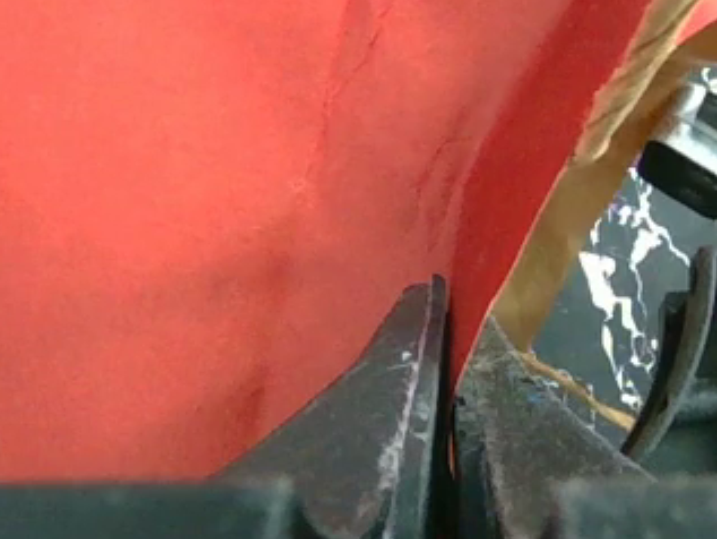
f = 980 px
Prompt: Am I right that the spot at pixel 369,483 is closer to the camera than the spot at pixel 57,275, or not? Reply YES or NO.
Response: YES.

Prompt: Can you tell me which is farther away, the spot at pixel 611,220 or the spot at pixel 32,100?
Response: The spot at pixel 611,220.

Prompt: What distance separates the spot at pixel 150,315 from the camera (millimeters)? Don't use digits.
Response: One hundred eighty-four millimetres.

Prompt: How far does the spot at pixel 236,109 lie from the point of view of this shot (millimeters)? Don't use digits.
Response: One hundred eighty-seven millimetres.

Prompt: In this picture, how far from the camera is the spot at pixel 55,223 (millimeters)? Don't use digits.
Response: One hundred eighty-six millimetres.

